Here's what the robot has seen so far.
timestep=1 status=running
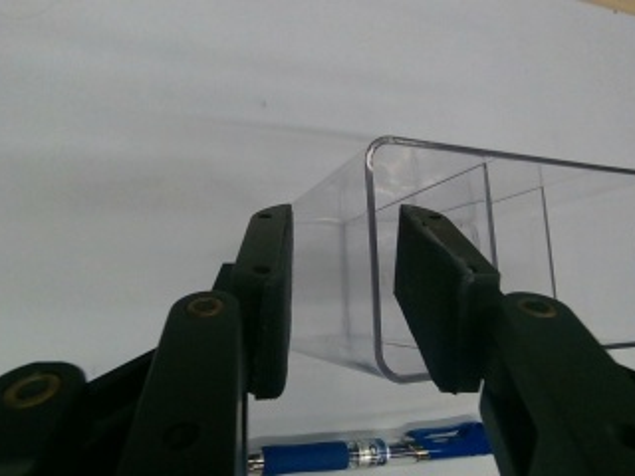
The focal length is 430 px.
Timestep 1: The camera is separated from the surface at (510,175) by 13.6 centimetres.
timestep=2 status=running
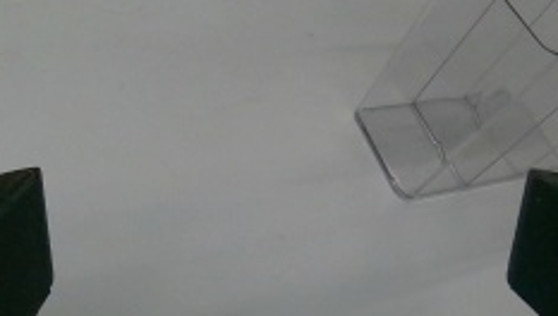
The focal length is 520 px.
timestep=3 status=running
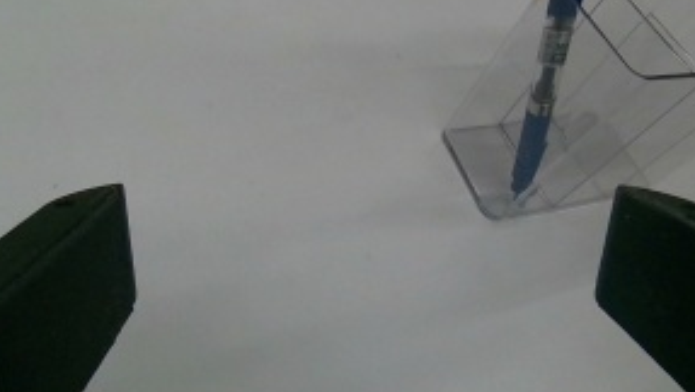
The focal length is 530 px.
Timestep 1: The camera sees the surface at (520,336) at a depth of 6.7 centimetres.
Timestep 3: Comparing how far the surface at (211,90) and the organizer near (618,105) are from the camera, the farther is the surface at (211,90).
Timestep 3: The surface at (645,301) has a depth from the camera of 9.3 centimetres.
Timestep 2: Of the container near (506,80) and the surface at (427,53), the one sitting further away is the surface at (427,53).
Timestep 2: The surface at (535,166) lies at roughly 30.0 centimetres from the camera.
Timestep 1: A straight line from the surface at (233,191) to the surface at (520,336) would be 15.3 centimetres long.
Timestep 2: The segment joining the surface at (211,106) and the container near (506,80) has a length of 13.2 centimetres.
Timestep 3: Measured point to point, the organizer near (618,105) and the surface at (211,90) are 17.9 centimetres apart.
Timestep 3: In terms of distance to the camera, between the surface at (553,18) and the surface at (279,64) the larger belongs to the surface at (279,64).
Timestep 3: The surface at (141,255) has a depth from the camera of 20.2 centimetres.
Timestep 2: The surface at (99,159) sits 22.2 centimetres from the camera.
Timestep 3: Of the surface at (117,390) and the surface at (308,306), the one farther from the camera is the surface at (308,306).
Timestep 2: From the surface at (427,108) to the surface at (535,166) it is 9.4 centimetres.
